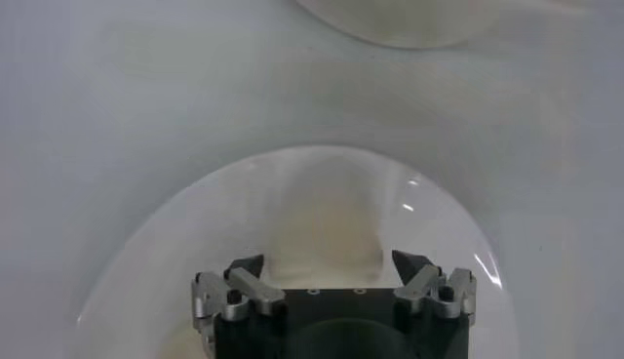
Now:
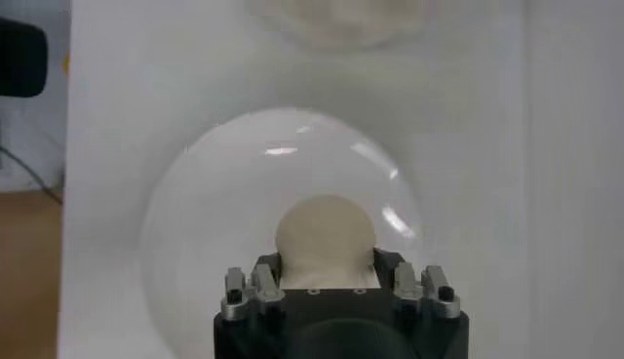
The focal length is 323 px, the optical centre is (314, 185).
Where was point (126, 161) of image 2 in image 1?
[57, 226]
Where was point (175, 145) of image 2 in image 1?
[140, 200]
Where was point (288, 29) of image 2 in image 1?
[321, 17]
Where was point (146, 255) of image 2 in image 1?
out of view
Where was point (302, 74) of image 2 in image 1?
[342, 86]
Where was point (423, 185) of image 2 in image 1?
[514, 254]
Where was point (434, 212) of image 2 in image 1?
[528, 292]
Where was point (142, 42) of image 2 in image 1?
[90, 33]
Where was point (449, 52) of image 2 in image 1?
[554, 55]
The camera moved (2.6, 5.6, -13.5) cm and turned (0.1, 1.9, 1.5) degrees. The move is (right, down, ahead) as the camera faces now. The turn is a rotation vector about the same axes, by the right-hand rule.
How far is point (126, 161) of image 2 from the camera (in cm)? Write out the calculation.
Same point in image 1: (57, 226)
Lens distortion: small
Corrected for the turn = (57, 226) rotated by (-0.1, -1.9, -1.5) degrees = (40, 235)
Shift in x = 40 - 126 = -86 px
Pixels from centre = 40 - 314 = -274 px
Depth = (focal length * move right - pixels from centre * move ahead) / shift = (323 * 2.6 - (-274) * (-13.5)) / (-86) = (839.8 - 3699) / (-86) = -2859.2 / (-86) = 33.2 cm
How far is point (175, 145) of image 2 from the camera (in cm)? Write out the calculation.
Same point in image 1: (140, 200)
Lens distortion: small
Corrected for the turn = (140, 200) rotated by (-0.1, -1.9, -1.5) degrees = (126, 206)
Shift in y = 206 - 145 = 61 px
Pixels from centre = 206 - 185 = 21 px
Depth = (focal length * move down - pixels from centre * move ahead) / shift = (323 * 5.6 - 21 * (-13.5)) / 61 = (1808.8 - (-283.5)) / 61 = 2092.3 / 61 = 34.3 cm
